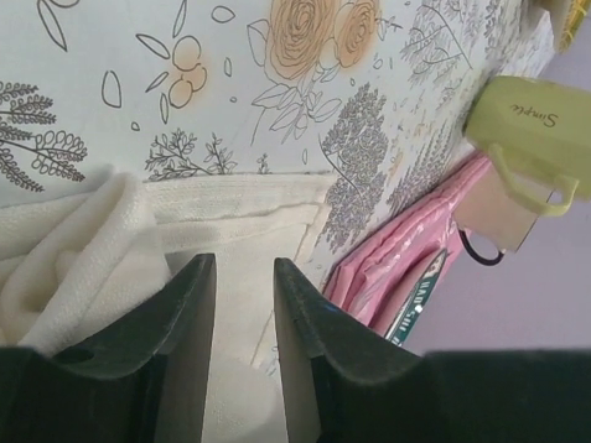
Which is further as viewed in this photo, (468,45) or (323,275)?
(468,45)

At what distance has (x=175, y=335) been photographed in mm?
84

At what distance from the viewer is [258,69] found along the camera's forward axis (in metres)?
0.141

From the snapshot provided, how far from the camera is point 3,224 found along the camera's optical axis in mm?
90

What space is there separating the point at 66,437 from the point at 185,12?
0.094m

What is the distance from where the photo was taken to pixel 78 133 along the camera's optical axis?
0.098m

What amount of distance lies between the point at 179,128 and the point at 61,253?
0.143ft

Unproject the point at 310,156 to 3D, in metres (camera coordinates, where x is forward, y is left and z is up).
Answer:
(0.201, -0.006, 0.027)

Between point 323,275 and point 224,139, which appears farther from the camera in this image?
point 323,275

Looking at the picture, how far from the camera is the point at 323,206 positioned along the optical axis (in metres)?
0.234

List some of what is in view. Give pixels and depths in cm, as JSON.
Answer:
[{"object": "napkin", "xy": [47, 265], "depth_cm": 9.8}, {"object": "green mug", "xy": [548, 134], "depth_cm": 39.6}]

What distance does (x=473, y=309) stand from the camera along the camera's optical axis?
0.837m

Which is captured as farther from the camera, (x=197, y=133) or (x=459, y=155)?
(x=459, y=155)

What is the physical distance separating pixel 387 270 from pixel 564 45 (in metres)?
0.303

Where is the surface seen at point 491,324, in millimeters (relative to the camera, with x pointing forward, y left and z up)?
(827, -316, -168)

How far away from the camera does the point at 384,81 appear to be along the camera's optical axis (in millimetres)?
231

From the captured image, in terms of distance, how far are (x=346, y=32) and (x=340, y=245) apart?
0.145 meters

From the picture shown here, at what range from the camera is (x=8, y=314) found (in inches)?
3.67
